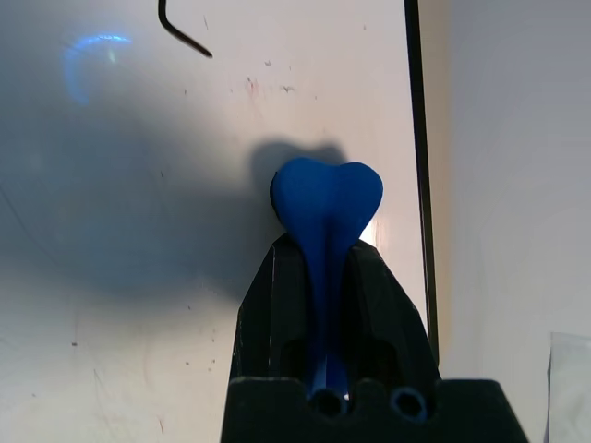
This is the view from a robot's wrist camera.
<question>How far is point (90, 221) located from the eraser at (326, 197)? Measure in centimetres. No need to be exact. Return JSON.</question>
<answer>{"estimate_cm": 8}</answer>
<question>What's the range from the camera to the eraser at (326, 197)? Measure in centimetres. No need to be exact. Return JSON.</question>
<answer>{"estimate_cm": 11}</answer>
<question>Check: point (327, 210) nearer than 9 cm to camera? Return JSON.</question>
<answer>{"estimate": false}</answer>
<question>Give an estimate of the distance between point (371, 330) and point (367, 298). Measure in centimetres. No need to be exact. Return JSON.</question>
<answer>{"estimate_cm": 1}</answer>
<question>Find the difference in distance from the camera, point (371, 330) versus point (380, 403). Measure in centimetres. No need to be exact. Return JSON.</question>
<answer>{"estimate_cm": 2}</answer>
